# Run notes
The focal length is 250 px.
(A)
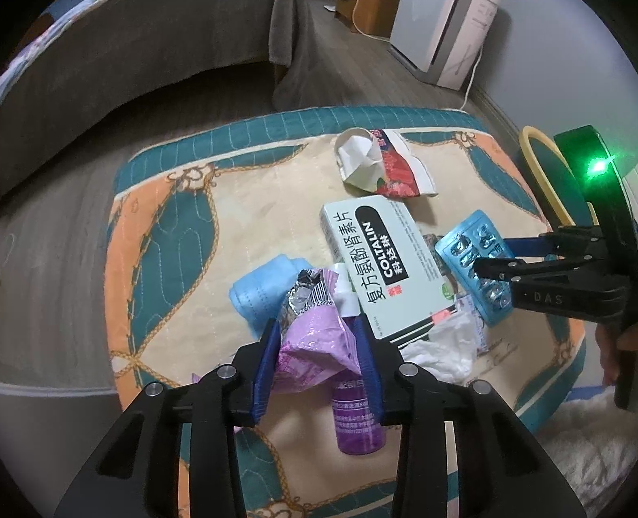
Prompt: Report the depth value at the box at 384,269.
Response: 17.1 cm

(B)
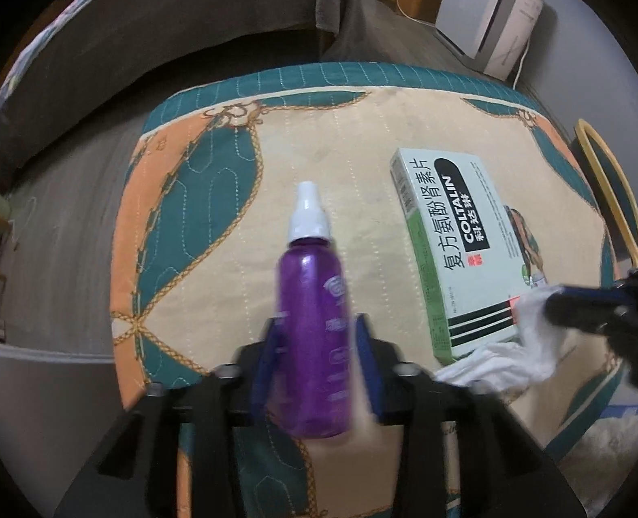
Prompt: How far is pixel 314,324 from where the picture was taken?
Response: 10.2 cm

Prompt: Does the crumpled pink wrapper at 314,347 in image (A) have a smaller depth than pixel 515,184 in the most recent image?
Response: yes

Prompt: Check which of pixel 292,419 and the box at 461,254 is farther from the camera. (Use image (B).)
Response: the box at 461,254

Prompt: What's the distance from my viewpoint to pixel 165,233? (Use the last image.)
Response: 13.9 cm

